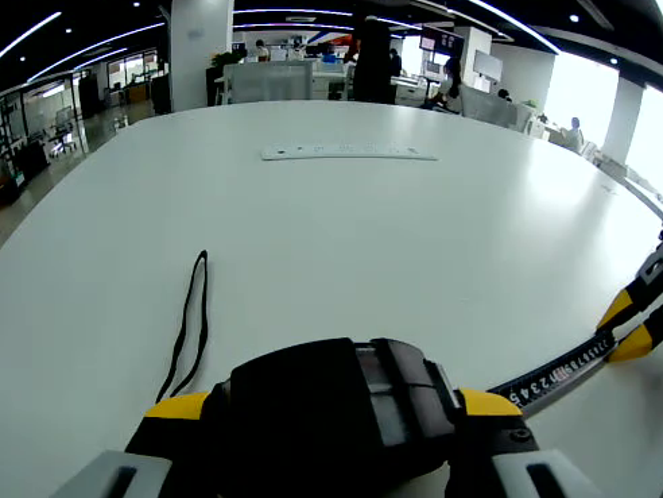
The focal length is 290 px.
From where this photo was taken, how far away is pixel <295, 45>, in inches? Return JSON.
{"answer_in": 202.4}
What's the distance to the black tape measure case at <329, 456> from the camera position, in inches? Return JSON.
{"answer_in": 2.0}
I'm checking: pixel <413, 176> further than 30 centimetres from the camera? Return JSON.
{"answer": true}
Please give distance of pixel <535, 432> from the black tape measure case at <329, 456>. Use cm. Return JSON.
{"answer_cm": 15.2}
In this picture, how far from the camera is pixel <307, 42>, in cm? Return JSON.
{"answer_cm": 521.7}
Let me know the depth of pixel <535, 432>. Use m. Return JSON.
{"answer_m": 0.111}
